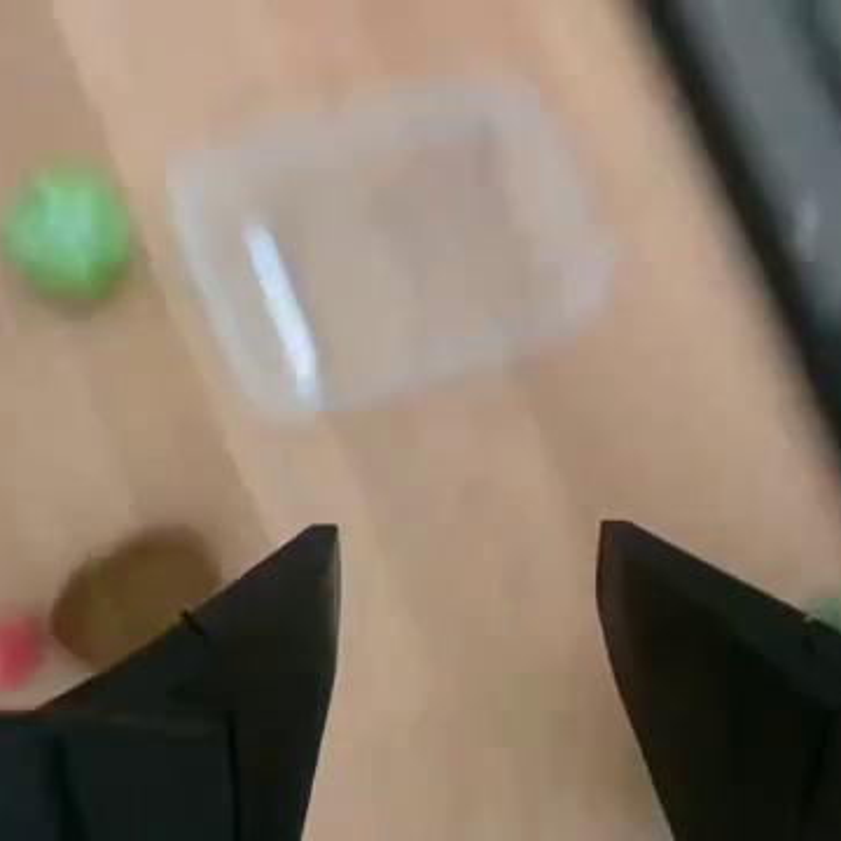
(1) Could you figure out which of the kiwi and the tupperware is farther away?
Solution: tupperware
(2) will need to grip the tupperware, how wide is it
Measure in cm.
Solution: 20.5
